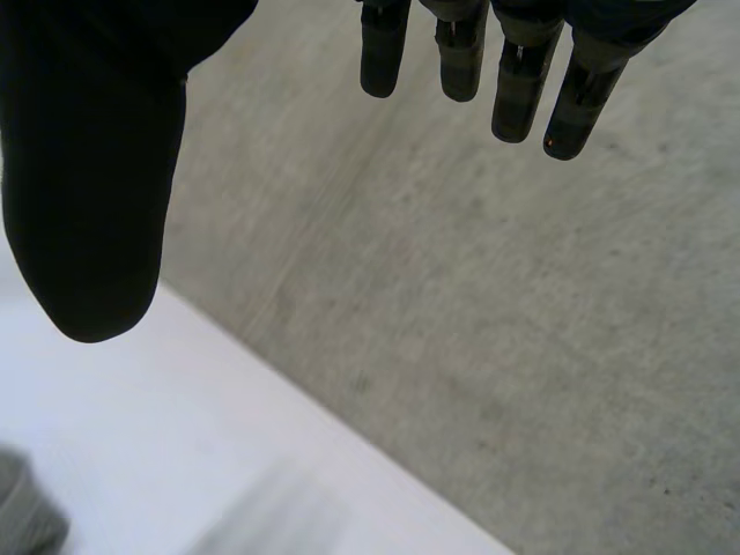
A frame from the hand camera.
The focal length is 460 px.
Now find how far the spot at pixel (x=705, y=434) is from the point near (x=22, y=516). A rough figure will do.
about 30in
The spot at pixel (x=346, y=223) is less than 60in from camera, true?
yes
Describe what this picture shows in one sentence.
A black robotic hand reaches in from the top of the view, above a mottled grey floor and a smooth white surface with a blurry grey item at its edge.
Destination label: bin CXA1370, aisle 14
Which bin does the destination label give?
The label gives bin CXA1370.
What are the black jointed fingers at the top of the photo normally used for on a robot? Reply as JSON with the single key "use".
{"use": "gripping and holding objects"}
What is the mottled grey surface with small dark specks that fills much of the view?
It is a floor that looks like concrete.
